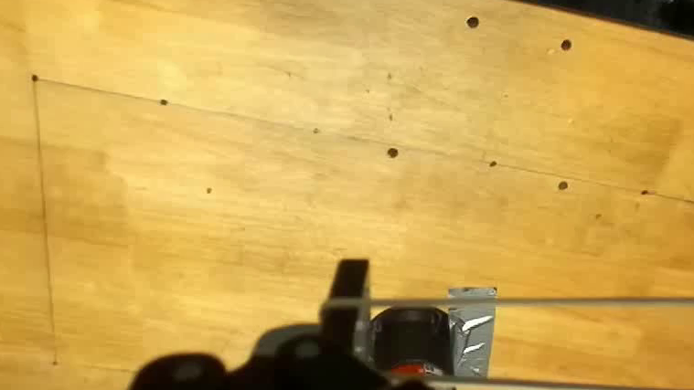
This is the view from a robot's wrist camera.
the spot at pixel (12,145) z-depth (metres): 0.615
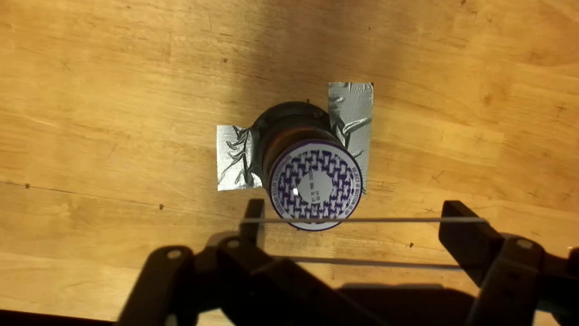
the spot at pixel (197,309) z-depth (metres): 0.113
